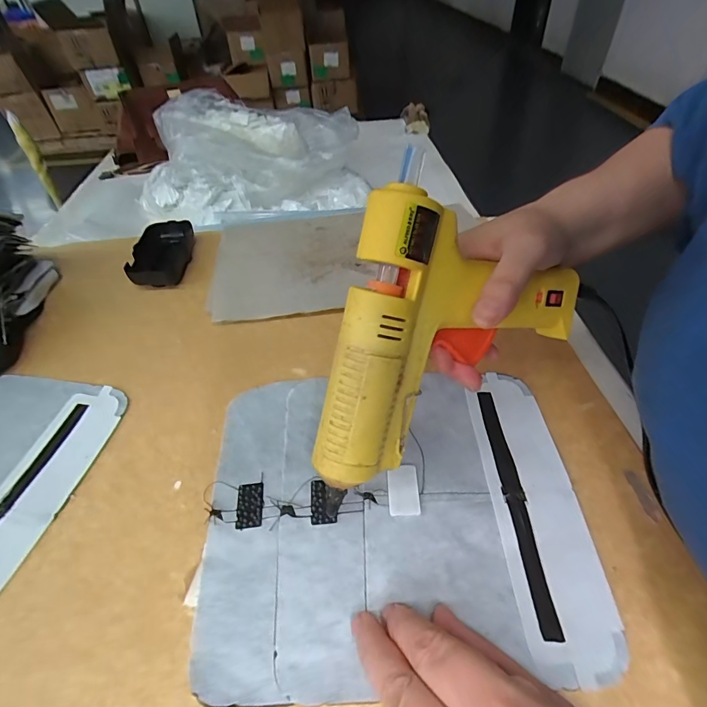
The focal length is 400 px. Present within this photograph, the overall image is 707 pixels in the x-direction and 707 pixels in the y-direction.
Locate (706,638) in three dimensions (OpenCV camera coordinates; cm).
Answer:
(17.7, 14.3, 20.1)

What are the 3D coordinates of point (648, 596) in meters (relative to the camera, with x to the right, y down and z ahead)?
(0.158, 0.130, 0.215)

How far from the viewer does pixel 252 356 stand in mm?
352

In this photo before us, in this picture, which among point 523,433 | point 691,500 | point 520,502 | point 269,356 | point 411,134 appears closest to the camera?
point 691,500

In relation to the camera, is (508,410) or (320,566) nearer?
(320,566)

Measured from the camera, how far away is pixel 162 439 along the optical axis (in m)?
0.299

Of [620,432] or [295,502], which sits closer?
[295,502]

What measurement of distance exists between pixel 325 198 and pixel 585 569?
1.884 feet

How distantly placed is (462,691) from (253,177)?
619mm

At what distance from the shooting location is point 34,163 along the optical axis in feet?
2.701

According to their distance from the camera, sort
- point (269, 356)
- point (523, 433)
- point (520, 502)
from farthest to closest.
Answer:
point (269, 356)
point (523, 433)
point (520, 502)

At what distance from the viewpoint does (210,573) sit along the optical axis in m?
0.231

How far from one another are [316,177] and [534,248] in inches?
19.08

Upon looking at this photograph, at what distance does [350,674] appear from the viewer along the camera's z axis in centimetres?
19.4

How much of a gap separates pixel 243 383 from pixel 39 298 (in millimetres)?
241

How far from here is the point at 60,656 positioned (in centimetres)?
20.9

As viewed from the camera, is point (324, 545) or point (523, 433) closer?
point (324, 545)

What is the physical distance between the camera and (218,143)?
2.007 feet

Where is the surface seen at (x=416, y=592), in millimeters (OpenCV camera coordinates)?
(34, 129, 217)

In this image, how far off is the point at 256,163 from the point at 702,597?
645mm

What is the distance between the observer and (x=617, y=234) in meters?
0.306

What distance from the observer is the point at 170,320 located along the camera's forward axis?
1.288 ft

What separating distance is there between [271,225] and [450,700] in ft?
1.622
